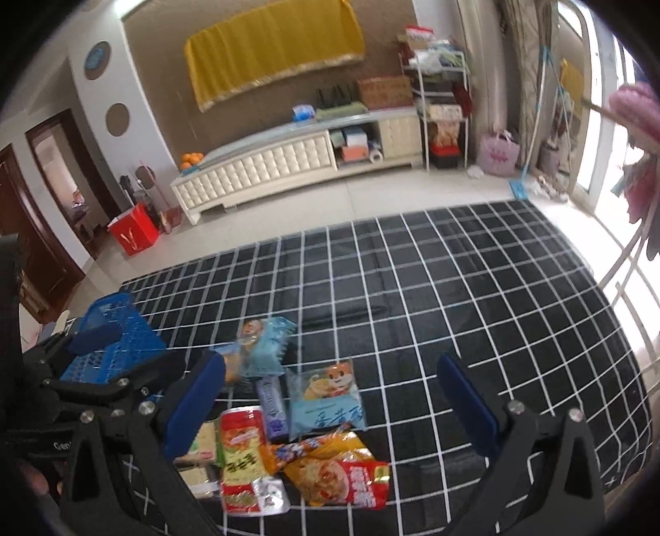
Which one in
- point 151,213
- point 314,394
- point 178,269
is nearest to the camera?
point 314,394

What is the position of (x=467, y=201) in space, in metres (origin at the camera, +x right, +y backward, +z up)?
(0.735, -1.174, 0.428)

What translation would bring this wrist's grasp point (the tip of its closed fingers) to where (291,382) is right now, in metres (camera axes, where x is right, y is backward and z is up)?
(-0.047, -0.144, -0.082)

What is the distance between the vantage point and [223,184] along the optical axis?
4.857ft

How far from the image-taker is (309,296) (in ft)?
1.28

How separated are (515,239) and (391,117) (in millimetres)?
1261

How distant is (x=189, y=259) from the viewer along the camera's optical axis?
1.37 metres

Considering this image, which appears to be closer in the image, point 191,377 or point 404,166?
point 191,377

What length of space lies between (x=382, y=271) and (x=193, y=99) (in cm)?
190.1

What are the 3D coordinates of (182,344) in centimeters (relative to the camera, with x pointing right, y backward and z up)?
(-26.2, -37.7, -11.2)

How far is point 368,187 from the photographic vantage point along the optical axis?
1427 millimetres

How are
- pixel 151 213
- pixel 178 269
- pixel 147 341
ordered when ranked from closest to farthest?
pixel 147 341 < pixel 178 269 < pixel 151 213

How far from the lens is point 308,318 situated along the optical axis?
364 mm

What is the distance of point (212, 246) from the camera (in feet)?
4.56

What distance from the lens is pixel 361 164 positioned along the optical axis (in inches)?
58.22

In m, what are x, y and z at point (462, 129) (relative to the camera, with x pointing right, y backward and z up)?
(0.837, -1.245, 0.965)

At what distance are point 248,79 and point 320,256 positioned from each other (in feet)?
5.10

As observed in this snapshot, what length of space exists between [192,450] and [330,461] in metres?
0.18

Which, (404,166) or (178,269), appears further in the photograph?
(404,166)

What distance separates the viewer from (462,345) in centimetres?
28.0

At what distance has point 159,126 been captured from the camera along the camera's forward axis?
1357 millimetres

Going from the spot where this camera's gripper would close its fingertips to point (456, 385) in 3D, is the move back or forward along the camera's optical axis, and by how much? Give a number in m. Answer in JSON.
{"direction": "back", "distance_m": 0.044}

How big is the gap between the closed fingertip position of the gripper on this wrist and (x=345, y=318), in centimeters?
22.2

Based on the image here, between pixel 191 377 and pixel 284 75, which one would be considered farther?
pixel 284 75

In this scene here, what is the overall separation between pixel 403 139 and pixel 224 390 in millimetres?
1605

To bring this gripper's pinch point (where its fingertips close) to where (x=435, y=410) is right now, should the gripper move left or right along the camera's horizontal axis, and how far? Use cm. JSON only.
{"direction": "right", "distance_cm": 11.5}

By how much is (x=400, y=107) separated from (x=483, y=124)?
56.0cm
